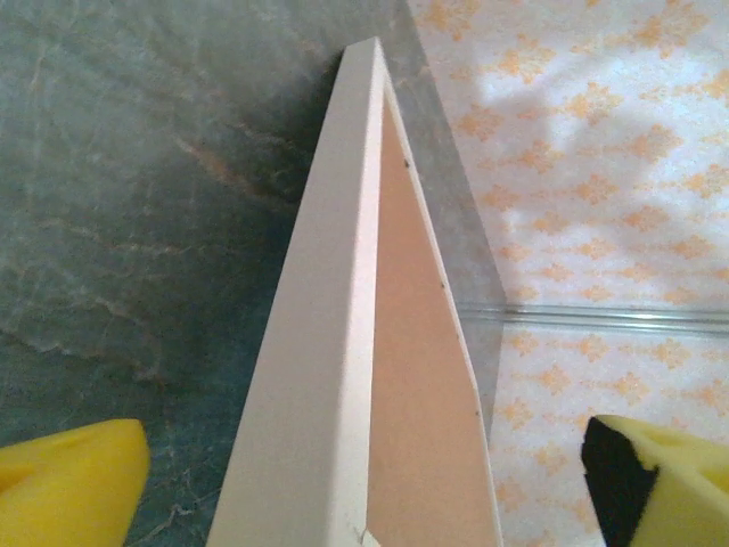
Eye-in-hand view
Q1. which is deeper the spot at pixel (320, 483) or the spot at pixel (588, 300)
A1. the spot at pixel (588, 300)

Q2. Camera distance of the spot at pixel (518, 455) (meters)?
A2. 0.799 m

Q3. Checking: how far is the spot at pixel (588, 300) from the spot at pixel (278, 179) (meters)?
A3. 0.756 m

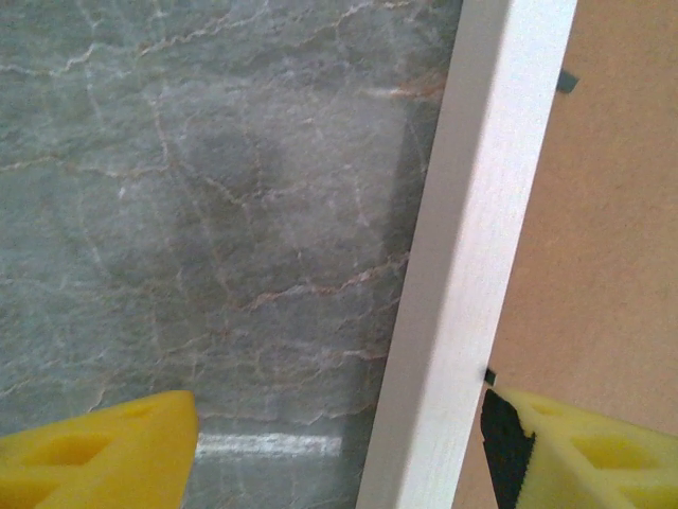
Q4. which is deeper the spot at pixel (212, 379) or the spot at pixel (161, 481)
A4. the spot at pixel (212, 379)

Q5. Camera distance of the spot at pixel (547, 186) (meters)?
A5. 0.138 m

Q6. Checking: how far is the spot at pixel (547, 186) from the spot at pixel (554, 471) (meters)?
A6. 0.101 m

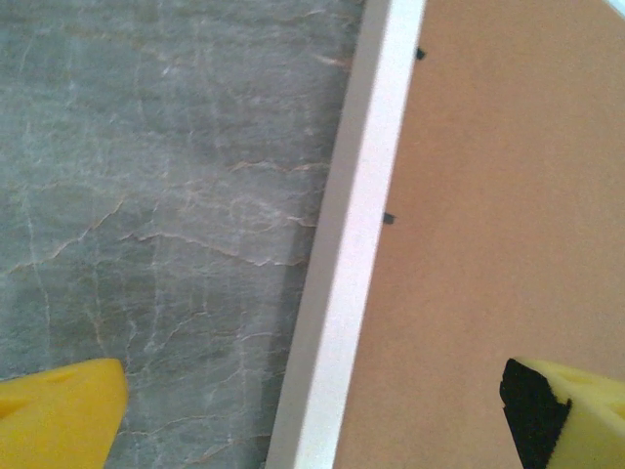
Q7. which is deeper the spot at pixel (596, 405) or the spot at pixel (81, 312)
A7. the spot at pixel (81, 312)

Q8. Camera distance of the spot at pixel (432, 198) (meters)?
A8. 0.194 m

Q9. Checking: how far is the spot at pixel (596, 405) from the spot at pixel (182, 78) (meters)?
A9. 0.164 m

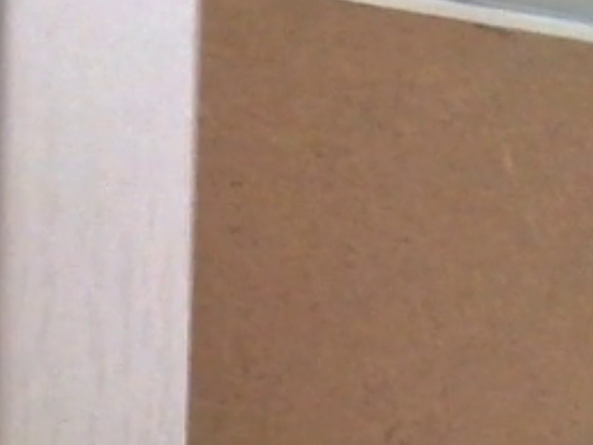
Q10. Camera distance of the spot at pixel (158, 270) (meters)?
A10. 0.085 m

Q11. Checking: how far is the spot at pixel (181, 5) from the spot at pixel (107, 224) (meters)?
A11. 0.023 m

